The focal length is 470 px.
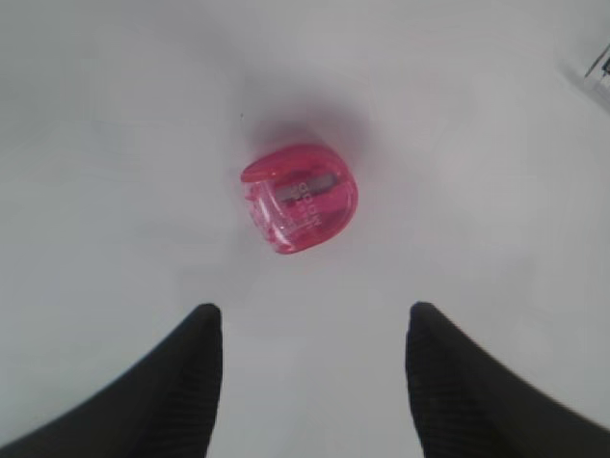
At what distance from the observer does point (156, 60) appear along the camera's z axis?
0.532 feet

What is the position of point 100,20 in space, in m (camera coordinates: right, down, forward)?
(-0.067, -0.069, 0.156)

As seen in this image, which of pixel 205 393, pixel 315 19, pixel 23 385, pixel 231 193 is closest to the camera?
pixel 205 393

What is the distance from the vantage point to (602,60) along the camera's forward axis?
17.6cm

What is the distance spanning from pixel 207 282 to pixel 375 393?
10.1 cm

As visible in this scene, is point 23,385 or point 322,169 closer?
point 322,169

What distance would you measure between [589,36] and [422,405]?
0.490 ft

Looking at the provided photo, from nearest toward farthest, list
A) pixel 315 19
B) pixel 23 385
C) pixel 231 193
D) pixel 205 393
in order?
pixel 205 393, pixel 315 19, pixel 231 193, pixel 23 385

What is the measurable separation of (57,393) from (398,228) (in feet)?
0.548

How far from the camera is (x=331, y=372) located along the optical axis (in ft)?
0.743

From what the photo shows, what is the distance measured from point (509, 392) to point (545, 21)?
0.145 metres

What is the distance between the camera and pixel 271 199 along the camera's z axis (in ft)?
0.557

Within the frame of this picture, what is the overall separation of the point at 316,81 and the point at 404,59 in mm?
33

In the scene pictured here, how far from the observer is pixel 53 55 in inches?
6.24

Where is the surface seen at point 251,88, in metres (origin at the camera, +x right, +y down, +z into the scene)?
(-0.019, -0.051, 0.169)

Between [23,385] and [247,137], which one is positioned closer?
[247,137]

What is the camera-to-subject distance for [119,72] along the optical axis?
0.163 m

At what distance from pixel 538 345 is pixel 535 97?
0.120 metres

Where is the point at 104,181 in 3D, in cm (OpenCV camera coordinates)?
(-7.5, -1.8, 17.8)

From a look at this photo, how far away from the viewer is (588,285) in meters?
0.219

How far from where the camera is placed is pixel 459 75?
0.174 meters

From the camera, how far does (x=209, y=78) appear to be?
0.166 meters

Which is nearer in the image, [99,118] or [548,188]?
[99,118]
